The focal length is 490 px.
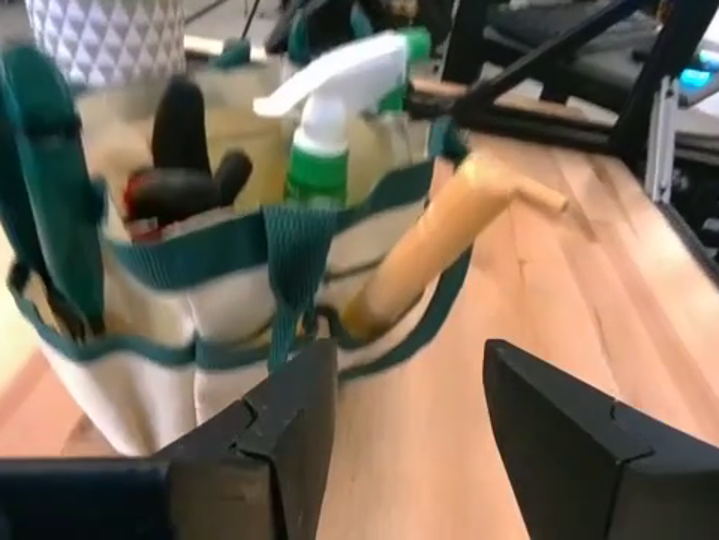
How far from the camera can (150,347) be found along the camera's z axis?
16.9cm

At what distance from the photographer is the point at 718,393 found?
321mm

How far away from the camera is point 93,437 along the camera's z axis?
0.239 meters

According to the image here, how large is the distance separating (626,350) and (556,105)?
0.509 meters

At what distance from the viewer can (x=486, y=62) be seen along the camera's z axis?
2.794 ft

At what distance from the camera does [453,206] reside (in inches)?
6.00

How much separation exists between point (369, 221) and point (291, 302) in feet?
0.150

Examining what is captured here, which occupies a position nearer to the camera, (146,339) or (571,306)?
(146,339)

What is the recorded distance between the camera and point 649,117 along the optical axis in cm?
57.9

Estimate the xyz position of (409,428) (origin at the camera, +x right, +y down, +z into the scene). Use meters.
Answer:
(0.028, 0.088, 0.268)

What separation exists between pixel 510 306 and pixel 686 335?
0.460 feet

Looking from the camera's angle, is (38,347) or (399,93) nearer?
(399,93)

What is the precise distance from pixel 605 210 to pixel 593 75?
33.8cm

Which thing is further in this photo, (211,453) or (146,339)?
(146,339)

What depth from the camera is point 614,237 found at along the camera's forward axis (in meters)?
0.464

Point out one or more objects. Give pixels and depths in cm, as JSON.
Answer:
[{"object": "green spray bottle", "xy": [321, 132], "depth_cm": 23.3}]

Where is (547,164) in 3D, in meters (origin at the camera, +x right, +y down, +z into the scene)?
(0.224, -0.126, 0.574)

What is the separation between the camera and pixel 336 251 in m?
0.185
